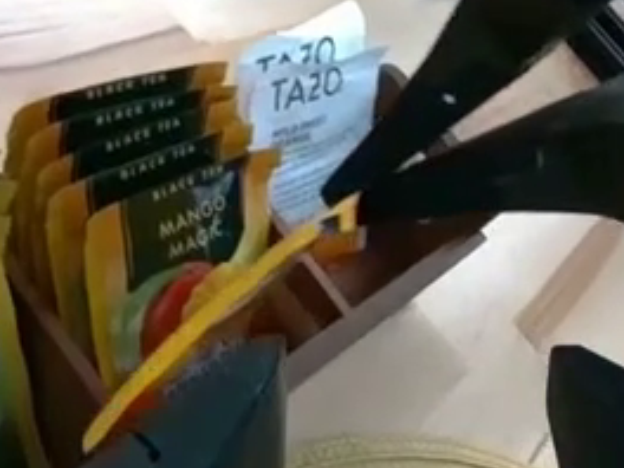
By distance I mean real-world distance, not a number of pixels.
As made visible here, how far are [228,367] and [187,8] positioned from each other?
10.77 inches

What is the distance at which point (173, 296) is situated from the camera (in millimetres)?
196

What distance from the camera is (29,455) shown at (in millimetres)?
186

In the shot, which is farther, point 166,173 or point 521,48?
point 166,173

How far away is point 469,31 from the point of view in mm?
128

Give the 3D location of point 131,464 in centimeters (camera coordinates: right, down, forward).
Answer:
(-1.6, 2.1, 7.0)

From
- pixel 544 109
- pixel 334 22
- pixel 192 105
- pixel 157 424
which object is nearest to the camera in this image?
pixel 157 424

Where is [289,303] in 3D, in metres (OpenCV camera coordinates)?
(-0.006, 0.021, 0.232)

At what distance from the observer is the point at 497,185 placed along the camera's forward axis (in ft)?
0.447

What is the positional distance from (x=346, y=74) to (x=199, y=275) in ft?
0.314

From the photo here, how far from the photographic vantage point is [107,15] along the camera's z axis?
1.020 feet

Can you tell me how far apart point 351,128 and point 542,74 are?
288 millimetres

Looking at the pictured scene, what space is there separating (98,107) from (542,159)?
105 mm

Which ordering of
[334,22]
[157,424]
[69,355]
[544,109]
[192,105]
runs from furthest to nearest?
[334,22]
[192,105]
[69,355]
[544,109]
[157,424]

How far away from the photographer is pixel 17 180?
16.8 cm

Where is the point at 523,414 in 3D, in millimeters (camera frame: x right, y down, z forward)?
(88, 75, 312)

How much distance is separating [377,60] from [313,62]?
31mm

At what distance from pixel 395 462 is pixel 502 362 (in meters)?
0.083

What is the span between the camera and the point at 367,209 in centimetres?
15.8

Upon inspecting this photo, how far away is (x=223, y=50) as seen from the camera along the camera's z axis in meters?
0.338

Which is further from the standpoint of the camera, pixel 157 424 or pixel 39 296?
pixel 39 296

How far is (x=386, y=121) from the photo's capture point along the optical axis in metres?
0.146
